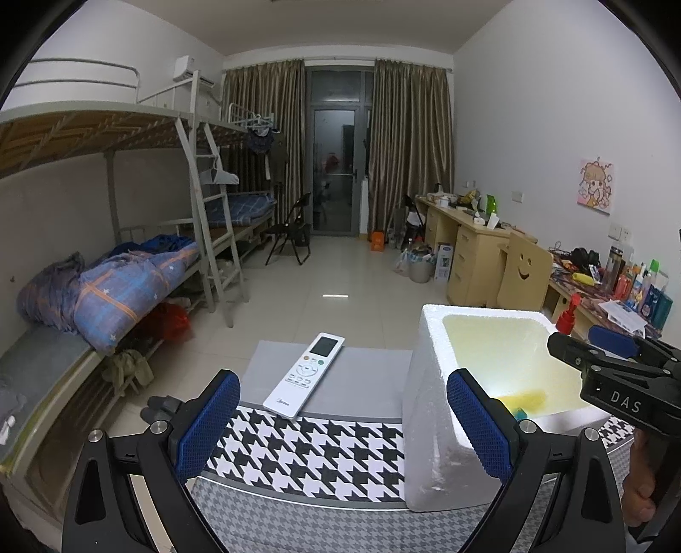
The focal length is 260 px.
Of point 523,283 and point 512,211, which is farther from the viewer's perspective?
point 512,211

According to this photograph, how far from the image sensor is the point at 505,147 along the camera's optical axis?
5.911 feet

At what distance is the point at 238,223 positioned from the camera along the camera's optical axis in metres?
2.64

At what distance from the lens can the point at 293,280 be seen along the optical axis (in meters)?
2.47

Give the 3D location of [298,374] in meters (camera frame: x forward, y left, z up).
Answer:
(0.373, 0.066, -0.116)

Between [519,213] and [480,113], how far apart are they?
1.42 meters

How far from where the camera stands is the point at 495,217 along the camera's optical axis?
1.59 meters

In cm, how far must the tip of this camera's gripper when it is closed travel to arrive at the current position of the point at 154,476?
10.1

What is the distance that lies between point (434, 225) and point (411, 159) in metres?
1.29

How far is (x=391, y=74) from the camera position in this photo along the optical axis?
2571 millimetres

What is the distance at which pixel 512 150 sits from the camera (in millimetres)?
1700

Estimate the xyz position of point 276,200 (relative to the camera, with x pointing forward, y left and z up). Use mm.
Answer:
(3422, 918, 1337)

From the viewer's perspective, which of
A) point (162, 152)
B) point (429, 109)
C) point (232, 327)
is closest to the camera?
point (232, 327)

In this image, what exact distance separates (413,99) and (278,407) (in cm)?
386.9

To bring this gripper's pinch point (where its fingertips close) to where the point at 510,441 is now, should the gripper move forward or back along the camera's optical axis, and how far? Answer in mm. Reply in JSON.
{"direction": "back", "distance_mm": 72}

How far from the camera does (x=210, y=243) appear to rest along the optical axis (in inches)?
57.83

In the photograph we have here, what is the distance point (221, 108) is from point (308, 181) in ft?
6.07

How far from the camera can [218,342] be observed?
158.3 centimetres

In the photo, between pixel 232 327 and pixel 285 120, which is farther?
pixel 285 120

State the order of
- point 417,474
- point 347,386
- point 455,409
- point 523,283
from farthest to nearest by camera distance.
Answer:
point 523,283
point 347,386
point 417,474
point 455,409

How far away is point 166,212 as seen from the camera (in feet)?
7.45

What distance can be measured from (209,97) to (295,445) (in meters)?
4.09

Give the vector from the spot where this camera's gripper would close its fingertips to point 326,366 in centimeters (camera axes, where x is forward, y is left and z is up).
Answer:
(26.1, 2.4, -7.3)

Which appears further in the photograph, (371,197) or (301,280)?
(371,197)

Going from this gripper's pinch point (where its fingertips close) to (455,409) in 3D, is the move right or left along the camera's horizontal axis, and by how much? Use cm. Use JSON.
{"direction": "right", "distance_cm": 4.9}

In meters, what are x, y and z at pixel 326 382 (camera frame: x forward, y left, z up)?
(0.383, 0.024, -0.131)

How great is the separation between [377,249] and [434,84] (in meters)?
2.60
